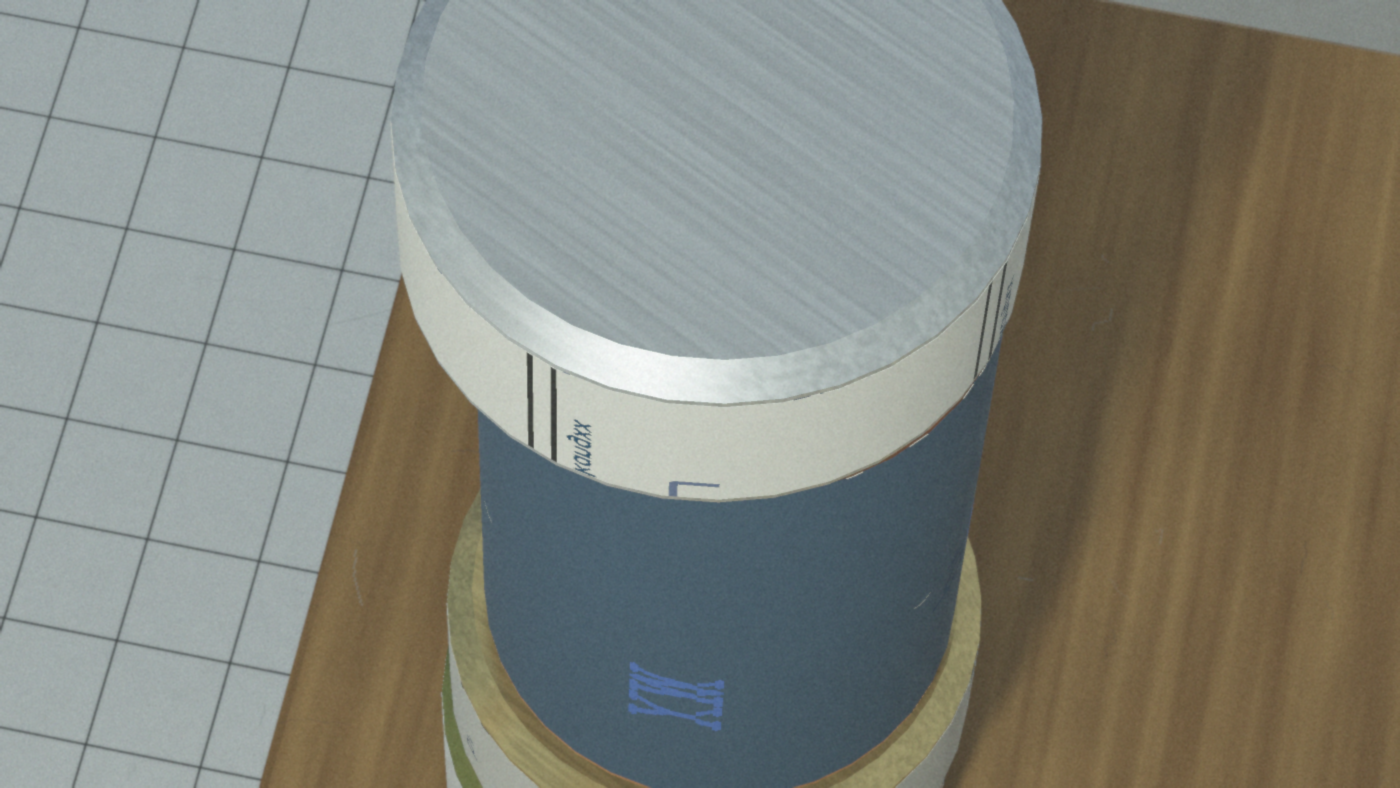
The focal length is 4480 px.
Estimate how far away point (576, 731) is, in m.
0.683
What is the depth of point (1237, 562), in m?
0.792
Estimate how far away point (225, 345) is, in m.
1.603
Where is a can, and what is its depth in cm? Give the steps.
Position in the image: (714, 225)
Edges: (399, 251), (1025, 251)
Size in pixels = 1025 − 399 = 626 px
True size ≈ 8.2 cm
Distance from the camera = focal length × true size / size in pixels = 4480 × 8.2 / 626 = 58.7 cm
